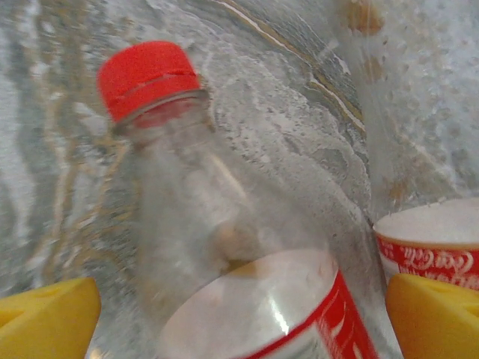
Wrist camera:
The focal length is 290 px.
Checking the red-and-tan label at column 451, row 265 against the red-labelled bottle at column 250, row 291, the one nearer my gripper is the red-labelled bottle.
